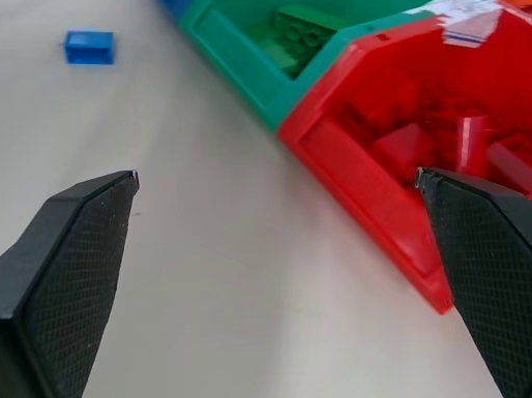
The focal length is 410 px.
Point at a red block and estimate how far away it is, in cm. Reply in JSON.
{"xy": [401, 87], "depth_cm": 23.0}
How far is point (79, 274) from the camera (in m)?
0.069
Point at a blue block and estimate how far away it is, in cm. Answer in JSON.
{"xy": [85, 47], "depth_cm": 27.6}
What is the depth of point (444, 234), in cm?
9.0
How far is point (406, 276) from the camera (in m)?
0.187
